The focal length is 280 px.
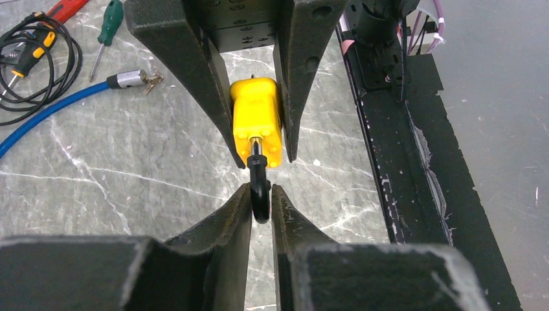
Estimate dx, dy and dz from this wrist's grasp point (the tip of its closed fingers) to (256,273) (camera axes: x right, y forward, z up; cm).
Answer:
(-1.6, 20.6, -13.0)

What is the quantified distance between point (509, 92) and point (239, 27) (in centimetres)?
44.5

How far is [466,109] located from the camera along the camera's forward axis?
0.398 meters

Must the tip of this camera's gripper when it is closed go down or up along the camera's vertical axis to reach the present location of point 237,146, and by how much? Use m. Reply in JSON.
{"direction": "up", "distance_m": 0.024}

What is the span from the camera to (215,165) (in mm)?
406

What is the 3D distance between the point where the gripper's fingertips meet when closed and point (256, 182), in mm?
12

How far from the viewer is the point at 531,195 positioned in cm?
35.4

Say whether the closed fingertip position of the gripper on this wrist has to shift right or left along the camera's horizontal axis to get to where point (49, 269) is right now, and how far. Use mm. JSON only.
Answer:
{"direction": "left", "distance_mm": 20}

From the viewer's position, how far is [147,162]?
16.42 inches

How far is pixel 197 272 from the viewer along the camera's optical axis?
46 millimetres

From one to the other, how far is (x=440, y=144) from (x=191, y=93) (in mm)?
366

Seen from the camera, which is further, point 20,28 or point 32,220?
point 20,28

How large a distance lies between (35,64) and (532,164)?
802 mm

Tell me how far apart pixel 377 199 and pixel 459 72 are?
0.777ft

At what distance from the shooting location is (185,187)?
0.399 metres

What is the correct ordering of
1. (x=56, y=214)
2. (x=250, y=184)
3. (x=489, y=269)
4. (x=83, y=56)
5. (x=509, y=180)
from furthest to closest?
(x=83, y=56) > (x=56, y=214) > (x=509, y=180) > (x=489, y=269) > (x=250, y=184)

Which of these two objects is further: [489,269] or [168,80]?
[168,80]

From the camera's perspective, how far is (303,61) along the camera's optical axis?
0.132m

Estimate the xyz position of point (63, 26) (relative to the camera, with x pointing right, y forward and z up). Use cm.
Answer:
(-36.4, 47.7, 22.5)

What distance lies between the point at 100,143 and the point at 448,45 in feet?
1.866

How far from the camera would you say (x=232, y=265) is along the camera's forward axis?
0.075 meters

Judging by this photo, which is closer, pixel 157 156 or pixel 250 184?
pixel 250 184

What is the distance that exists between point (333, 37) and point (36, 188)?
522 millimetres

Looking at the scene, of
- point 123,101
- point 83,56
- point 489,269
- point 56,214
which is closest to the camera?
point 489,269

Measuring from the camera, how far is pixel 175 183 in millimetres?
403

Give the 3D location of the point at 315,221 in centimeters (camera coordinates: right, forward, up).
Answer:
(5.5, 37.0, -8.5)

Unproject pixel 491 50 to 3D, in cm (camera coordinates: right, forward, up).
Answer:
(33.6, 42.6, 16.4)
